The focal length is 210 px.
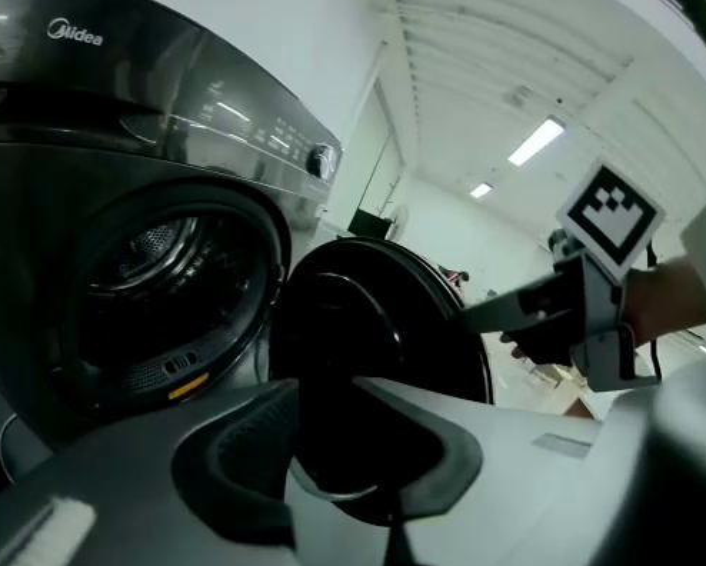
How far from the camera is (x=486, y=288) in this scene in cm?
519.8

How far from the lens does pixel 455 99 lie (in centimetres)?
212.7

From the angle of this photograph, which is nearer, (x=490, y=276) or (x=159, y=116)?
(x=159, y=116)

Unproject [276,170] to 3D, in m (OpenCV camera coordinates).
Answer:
(-0.108, -0.163, 0.276)

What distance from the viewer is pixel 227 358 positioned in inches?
17.72

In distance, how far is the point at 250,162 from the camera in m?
0.23

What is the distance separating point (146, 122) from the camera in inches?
4.09

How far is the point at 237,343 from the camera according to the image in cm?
47.1

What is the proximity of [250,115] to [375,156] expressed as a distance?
3364mm

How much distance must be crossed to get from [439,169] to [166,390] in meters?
5.86

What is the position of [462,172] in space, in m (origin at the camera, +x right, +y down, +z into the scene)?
(2.424, -2.362, 4.189)

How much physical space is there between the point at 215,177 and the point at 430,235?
593.9 centimetres

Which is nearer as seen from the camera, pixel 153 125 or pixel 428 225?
pixel 153 125

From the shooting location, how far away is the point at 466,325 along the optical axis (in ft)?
0.56

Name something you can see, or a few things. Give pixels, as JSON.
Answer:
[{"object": "drum", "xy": [163, 266]}, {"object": "door", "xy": [370, 338]}]

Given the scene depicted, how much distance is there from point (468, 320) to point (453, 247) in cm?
590.7

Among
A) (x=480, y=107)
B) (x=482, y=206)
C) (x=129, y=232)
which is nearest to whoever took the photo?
(x=129, y=232)

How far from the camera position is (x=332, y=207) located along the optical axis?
8.297 ft
